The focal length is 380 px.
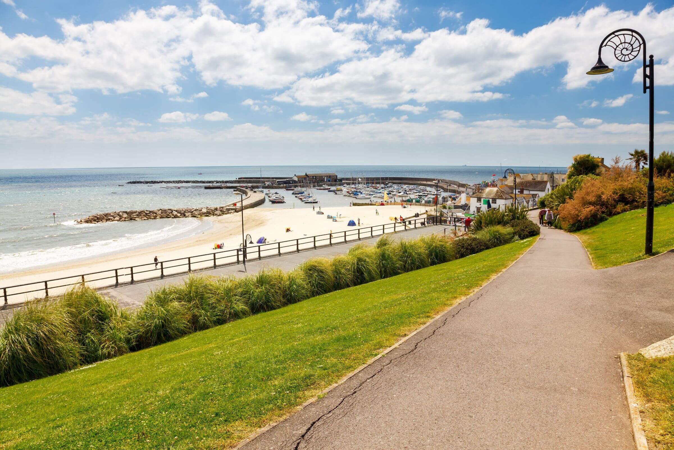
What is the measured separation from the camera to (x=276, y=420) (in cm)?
481

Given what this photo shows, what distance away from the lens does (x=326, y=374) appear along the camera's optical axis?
232 inches

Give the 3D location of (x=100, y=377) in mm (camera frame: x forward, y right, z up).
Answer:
(7812, -4924, -3171)

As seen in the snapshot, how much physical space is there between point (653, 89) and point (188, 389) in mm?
14508

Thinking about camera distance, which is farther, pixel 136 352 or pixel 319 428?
pixel 136 352

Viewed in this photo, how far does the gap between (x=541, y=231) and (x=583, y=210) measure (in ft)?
9.00

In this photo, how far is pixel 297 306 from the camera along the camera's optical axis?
43.0 ft

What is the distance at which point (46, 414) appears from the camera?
19.9 ft

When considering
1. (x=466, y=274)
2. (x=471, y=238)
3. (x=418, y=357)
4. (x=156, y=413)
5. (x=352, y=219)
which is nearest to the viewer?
(x=156, y=413)

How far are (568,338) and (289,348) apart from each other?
518cm

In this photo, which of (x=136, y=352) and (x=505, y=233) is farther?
(x=505, y=233)

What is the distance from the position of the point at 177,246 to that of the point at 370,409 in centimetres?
3694

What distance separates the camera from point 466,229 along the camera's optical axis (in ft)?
98.0

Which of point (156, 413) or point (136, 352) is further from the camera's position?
point (136, 352)

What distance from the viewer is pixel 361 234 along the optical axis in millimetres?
37906

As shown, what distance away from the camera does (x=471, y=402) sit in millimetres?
4984

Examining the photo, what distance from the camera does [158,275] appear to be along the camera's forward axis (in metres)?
20.5

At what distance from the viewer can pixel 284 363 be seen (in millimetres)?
6539

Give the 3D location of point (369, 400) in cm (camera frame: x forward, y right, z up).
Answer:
(517, 45, -241)

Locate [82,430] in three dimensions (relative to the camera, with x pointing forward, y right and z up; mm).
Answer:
(5051, -3425, -2764)

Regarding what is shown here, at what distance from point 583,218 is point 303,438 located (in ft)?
82.6

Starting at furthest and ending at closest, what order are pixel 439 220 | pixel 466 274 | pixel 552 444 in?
1. pixel 439 220
2. pixel 466 274
3. pixel 552 444

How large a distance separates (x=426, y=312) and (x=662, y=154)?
96.0 ft
